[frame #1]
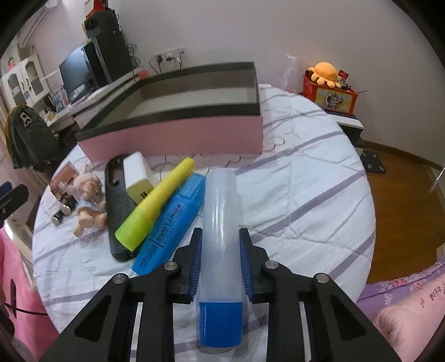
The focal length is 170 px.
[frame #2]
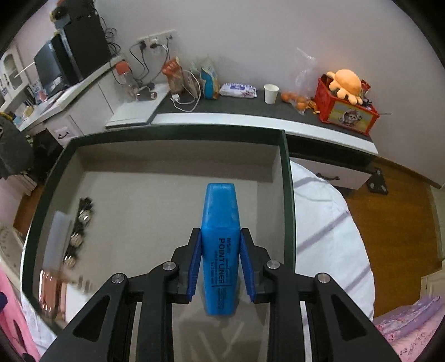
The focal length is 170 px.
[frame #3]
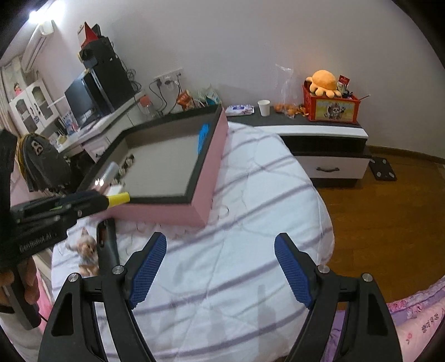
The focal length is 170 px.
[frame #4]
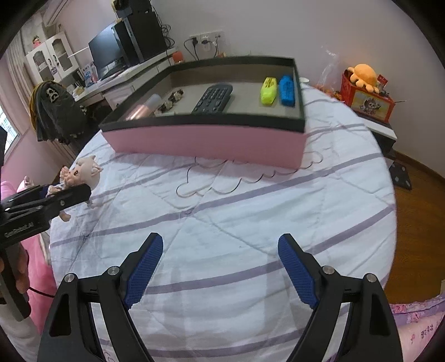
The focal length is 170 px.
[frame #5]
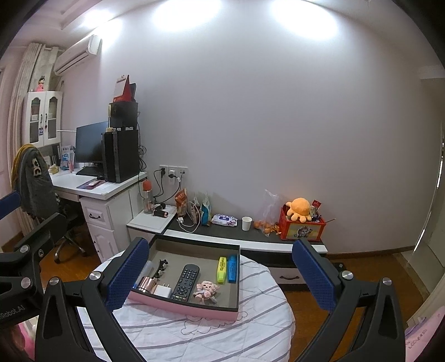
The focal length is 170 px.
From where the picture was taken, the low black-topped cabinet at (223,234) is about 117 cm away.
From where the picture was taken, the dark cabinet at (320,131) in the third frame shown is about 75 cm away.
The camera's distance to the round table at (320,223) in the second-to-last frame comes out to 13 cm.
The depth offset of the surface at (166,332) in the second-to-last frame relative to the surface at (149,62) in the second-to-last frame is -66 cm.
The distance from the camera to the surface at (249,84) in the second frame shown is 81 cm.
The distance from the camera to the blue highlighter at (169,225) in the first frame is 13 cm.
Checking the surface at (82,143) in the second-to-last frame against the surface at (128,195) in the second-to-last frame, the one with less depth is the surface at (128,195) in the second-to-last frame.
